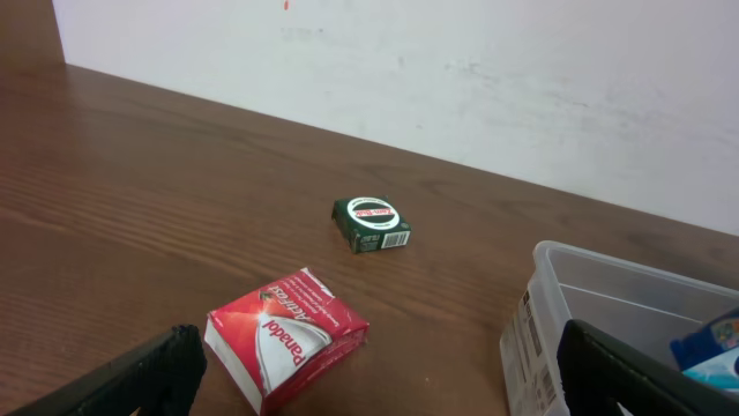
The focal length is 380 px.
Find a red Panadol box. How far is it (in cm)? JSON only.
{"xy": [281, 334], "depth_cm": 23.8}
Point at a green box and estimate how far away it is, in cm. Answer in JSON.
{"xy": [373, 225], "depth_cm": 37.5}
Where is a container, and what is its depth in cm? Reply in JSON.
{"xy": [644, 304], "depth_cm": 29.4}
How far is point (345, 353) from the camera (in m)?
0.270
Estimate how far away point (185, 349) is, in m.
0.086
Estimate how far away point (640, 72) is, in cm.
51.5
